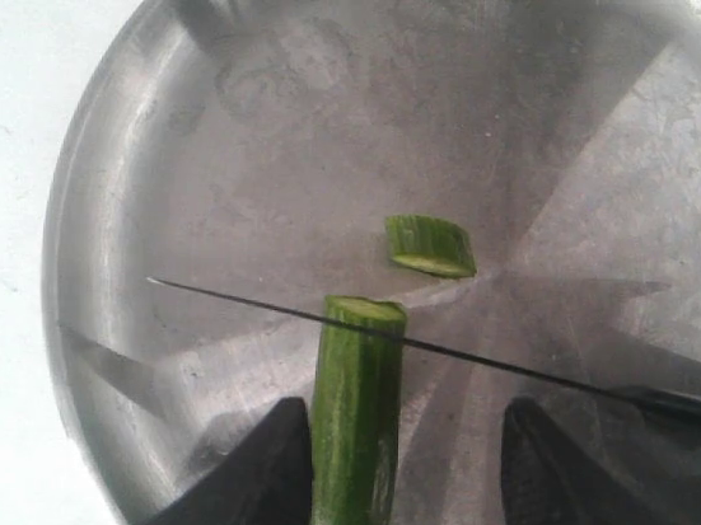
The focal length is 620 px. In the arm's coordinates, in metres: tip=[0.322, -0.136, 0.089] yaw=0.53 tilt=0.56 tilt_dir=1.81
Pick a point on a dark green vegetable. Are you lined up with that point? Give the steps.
Dark green vegetable: pixel (354, 445)
Spot straight below the gripper: (371, 426)
Offset right in the picture ≈ -0.004 m
Offset up in the picture ≈ -0.005 m
Picture right, in the arm's axes = (cos(yaw), sin(yaw)) = (cos(0.53), sin(0.53)) = (0.863, 0.506)
Picture up, in the arm's axes = (-sin(yaw), cos(yaw)) = (-0.506, 0.863)
Move = offset right × picture right + offset up × picture up = -0.004 × (0.863, 0.506) + (-0.005) × (-0.506, 0.863) = (-0.001, -0.006) m
Goal = tip + move = (0.322, -0.136) + (-0.001, -0.006) = (0.321, -0.142) m
Length of the move = √((-0.001)² + (-0.006)²) = 0.006 m
Lined up (within 0.02 m)? 0.006 < 0.02, so yes
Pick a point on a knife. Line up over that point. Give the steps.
Knife: pixel (504, 366)
Spot straight below the gripper: (371, 426)
Offset right in the picture ≈ 0.045 m
Offset up in the picture ≈ 0.017 m
Picture right, in the arm's axes = (cos(yaw), sin(yaw)) = (cos(0.53), sin(0.53)) = (0.863, 0.506)
Picture up, in the arm's axes = (-sin(yaw), cos(yaw)) = (-0.506, 0.863)
Move = offset right × picture right + offset up × picture up = 0.045 × (0.863, 0.506) + 0.017 × (-0.506, 0.863) = (0.030, 0.037) m
Goal = tip + move = (0.322, -0.136) + (0.030, 0.037) = (0.352, -0.099) m
Length of the move = √(0.030² + 0.037²) = 0.048 m
Lined up before the move (within 0.02 m)? 0.048 ≥ 0.02, so no
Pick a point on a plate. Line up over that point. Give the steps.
Plate: pixel (657, 191)
Spot straight below the gripper: (371, 426)
Offset right in the picture ≈ 0.101 m
Offset up in the picture ≈ 0.078 m
Picture right, in the arm's axes = (cos(yaw), sin(yaw)) = (cos(0.53), sin(0.53)) = (0.863, 0.506)
Picture up, in the arm's axes = (-sin(yaw), cos(yaw)) = (-0.506, 0.863)
Move = offset right × picture right + offset up × picture up = 0.101 × (0.863, 0.506) + 0.078 × (-0.506, 0.863) = (0.048, 0.118) m
Goal = tip + move = (0.322, -0.136) + (0.048, 0.118) = (0.370, -0.018) m
Length of the move = √(0.048² + 0.118²) = 0.127 m
Lined up before the move (within 0.02 m)? 0.127 ≥ 0.02, so no
